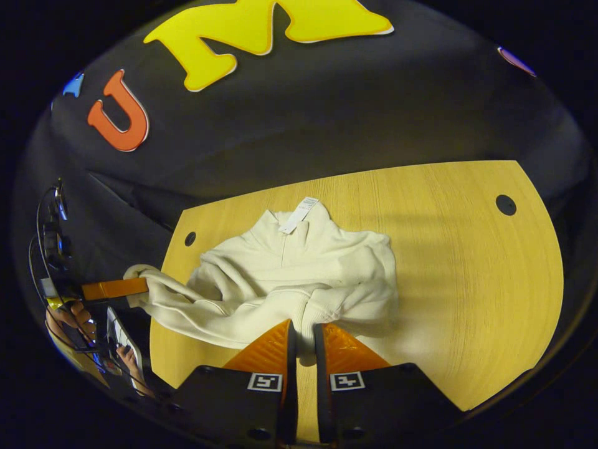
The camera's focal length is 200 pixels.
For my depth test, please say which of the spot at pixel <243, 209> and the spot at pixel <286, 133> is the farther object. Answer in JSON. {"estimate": "spot at pixel <243, 209>"}
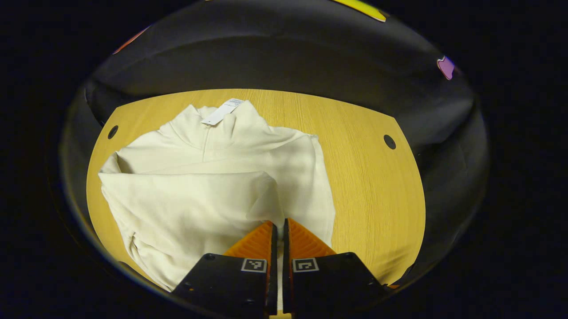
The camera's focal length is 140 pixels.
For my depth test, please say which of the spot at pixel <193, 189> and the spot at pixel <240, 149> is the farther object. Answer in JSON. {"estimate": "spot at pixel <240, 149>"}
